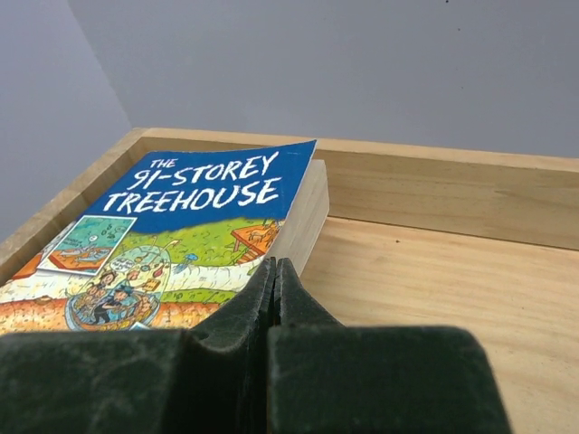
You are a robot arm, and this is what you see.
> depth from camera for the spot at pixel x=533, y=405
15.0 cm.
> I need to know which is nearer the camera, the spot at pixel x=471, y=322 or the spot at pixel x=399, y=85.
The spot at pixel x=471, y=322.
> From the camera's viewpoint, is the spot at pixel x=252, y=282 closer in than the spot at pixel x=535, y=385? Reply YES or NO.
YES.
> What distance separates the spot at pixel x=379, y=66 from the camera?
42.8 cm.
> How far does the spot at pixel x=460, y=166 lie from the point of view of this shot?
19.1 cm.
